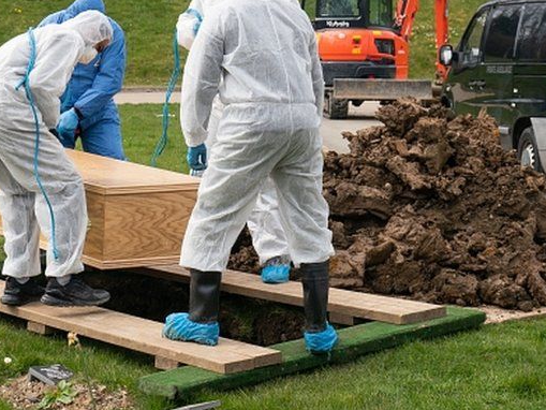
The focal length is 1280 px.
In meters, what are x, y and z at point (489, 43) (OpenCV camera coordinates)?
(2.39, -1.78, 14.00)

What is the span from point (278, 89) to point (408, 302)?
5.67 ft

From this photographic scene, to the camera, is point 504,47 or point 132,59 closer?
point 504,47

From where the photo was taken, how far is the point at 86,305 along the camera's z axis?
23.4ft

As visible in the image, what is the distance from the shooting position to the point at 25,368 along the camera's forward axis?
6.43 meters

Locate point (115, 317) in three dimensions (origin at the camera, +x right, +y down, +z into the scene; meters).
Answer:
(-0.85, 0.60, 6.91)

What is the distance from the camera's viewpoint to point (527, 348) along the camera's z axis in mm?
6586

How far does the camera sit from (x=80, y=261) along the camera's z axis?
7.04 m

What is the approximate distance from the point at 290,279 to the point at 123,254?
1.24 meters

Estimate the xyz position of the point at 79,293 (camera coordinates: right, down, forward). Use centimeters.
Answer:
(-107, 49, 713)

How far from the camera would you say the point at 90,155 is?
28.4ft

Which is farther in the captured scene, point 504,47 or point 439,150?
point 504,47

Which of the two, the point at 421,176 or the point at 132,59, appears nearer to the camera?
the point at 421,176

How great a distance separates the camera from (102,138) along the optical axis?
9.14m

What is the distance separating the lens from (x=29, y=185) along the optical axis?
22.8 ft

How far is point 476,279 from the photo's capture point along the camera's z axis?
25.8 ft

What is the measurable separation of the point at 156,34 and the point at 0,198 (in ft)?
86.6

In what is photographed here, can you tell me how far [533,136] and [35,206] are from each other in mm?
6811

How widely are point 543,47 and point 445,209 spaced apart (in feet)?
14.3

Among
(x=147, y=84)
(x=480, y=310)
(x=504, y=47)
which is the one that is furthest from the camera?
(x=147, y=84)

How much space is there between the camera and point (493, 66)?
13.7 meters

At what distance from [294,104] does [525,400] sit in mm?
1758

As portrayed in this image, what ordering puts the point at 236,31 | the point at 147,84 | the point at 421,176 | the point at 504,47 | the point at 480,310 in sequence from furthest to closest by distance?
the point at 147,84 → the point at 504,47 → the point at 421,176 → the point at 480,310 → the point at 236,31
